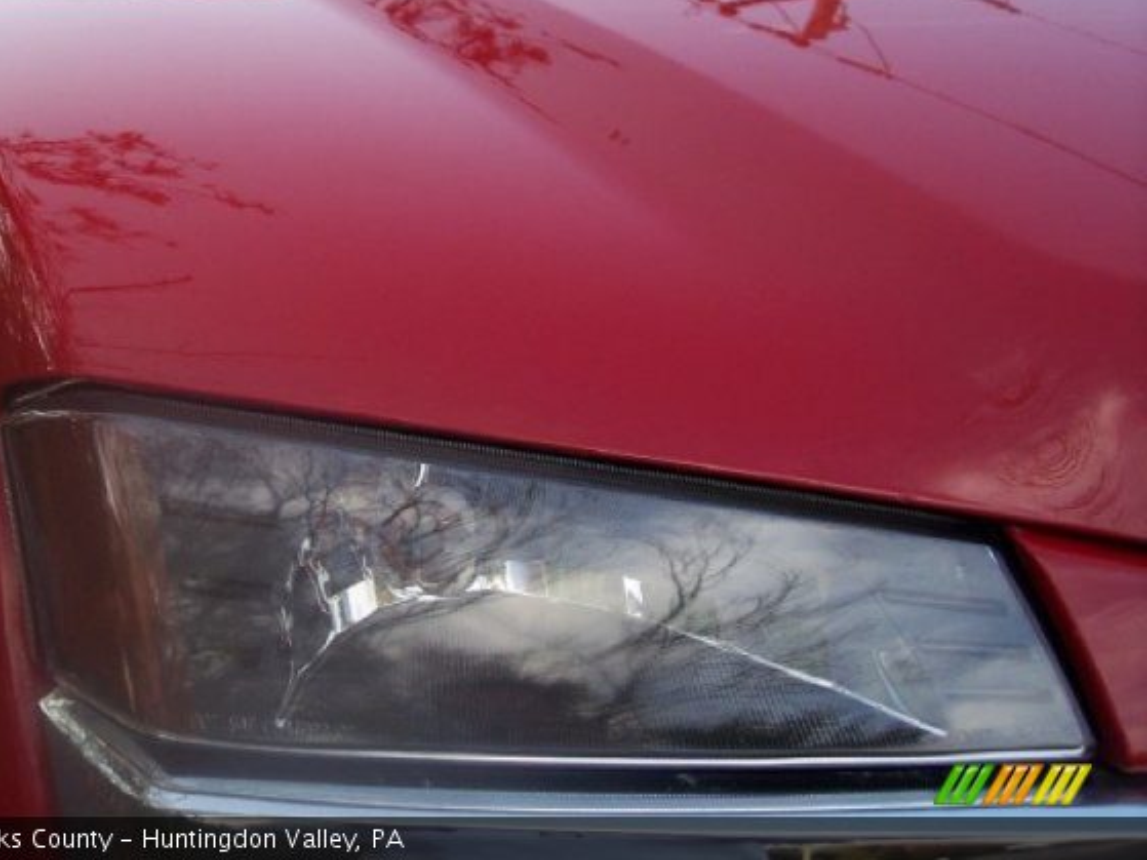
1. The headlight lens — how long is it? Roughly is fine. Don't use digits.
fifty-one centimetres
